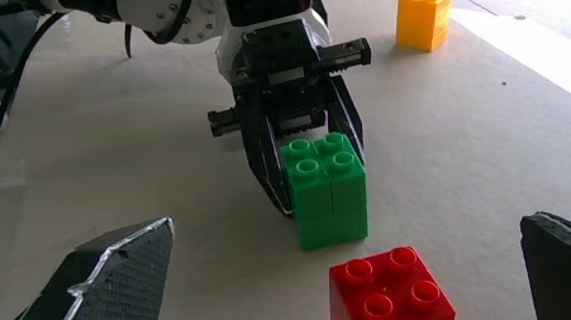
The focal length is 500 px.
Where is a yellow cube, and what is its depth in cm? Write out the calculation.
Position in the image: (422, 23)
Opposite edges: (398, 13), (448, 18)
Span in the image = sqrt((448 - 398)^2 + (18 - 13)^2) = 50 px
True span: about 3.8 cm
Distance from the camera = focal length * true span / span in the image = 500 * 3.8 / 50 = 38.0 cm
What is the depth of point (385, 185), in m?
0.259
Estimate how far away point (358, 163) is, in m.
0.211
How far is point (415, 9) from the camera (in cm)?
36.5
